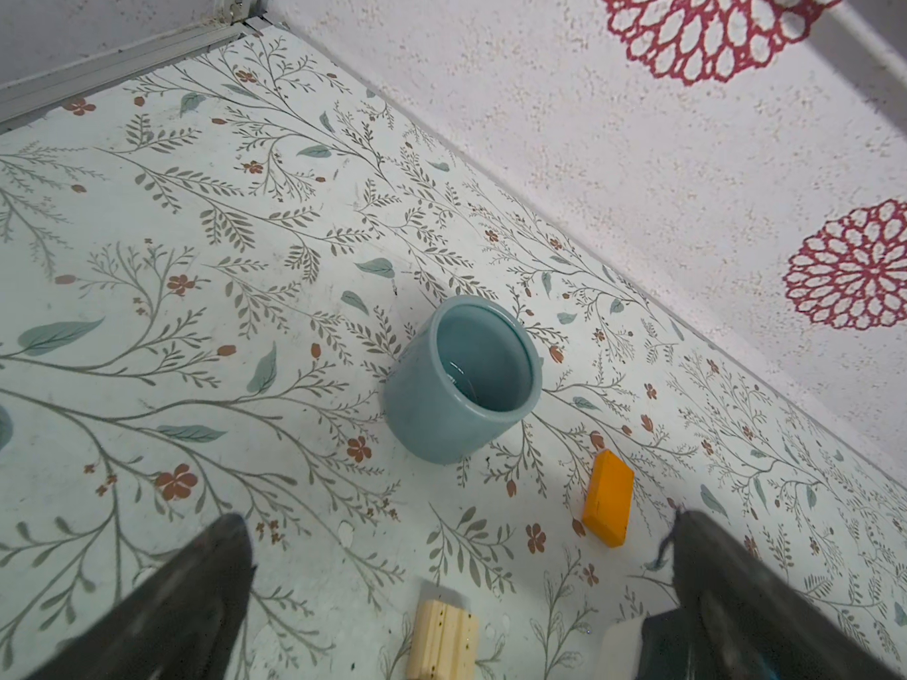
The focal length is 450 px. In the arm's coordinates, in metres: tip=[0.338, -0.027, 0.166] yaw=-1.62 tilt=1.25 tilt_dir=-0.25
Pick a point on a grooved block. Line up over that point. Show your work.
Grooved block: at (443, 640)
Spot straight below the gripper: (279, 631)
Offset right in the image ≈ 0.075 m
Offset up in the image ≈ -0.002 m
Image right, in the arm's axes = (cos(yaw), sin(yaw)) = (cos(-1.62), sin(-1.62)) = (-0.049, -0.999)
Image up, in the arm's axes = (-sin(yaw), cos(yaw)) = (0.999, -0.049)
Move = offset right * image right + offset up * image up = 0.075 * (-0.049, -0.999) + (-0.002) * (0.999, -0.049) = (-0.006, -0.075) m
Target = tip + move = (0.338, -0.027) + (-0.006, -0.075) = (0.332, -0.102) m
Length of the move = sqrt((-0.006)^2 + (-0.075)^2) = 0.075 m
Lined up already (within 0.02 m)? 0.075 >= 0.02, so no
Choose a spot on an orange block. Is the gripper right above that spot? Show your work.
Orange block: at (608, 499)
Spot straight below the gripper: (279, 631)
Offset right in the image ≈ 0.206 m
Offset up in the image ≈ 0.077 m
Image right, in the arm's axes = (cos(yaw), sin(yaw)) = (cos(-1.62), sin(-1.62)) = (-0.049, -0.999)
Image up, in the arm's axes = (-sin(yaw), cos(yaw)) = (0.999, -0.049)
Move = offset right * image right + offset up * image up = 0.206 * (-0.049, -0.999) + 0.077 * (0.999, -0.049) = (0.067, -0.210) m
Target = tip + move = (0.338, -0.027) + (0.067, -0.210) = (0.405, -0.237) m
Length of the move = sqrt(0.067^2 + (-0.210)^2) = 0.220 m
Lined up (within 0.02 m)? 0.220 >= 0.02, so no
